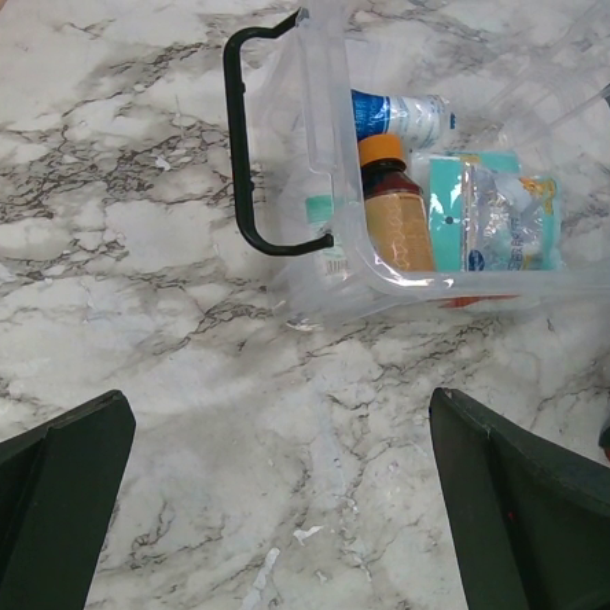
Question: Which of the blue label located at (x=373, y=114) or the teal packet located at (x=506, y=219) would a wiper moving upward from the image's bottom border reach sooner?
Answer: The teal packet.

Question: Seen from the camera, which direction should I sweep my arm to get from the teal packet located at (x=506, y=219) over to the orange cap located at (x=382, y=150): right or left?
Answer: Left.

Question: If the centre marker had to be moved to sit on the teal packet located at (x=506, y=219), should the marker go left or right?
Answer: Right.

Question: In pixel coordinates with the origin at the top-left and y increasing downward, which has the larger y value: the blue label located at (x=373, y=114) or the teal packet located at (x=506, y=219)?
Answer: The teal packet.

